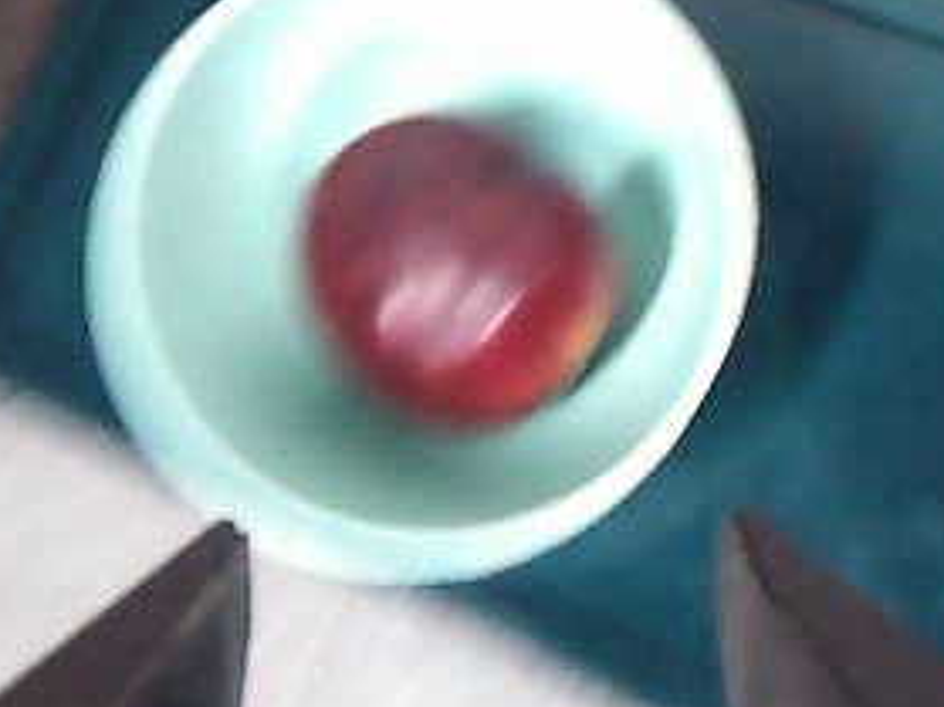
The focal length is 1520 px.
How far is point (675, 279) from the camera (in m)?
0.29
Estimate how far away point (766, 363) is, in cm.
31.4
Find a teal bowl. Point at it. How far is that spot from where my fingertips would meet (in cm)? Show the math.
Where the fingertips would meet: at (489, 568), depth ~ 12.3 cm
Teal bowl: at (499, 21), depth ~ 31.1 cm
Ahead = object depth - fingertip depth = 31.1 - 12.3 = 18.8 cm
Right of the fingertips ~ 0.3 cm
Down from the fingertips ~ -6.6 cm
Distance = sqrt(ahead**2 + right**2 + down**2) = sqrt(18.8**2 + 0.3**2 + (-6.6)**2) = 19.9 cm
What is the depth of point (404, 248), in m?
0.28
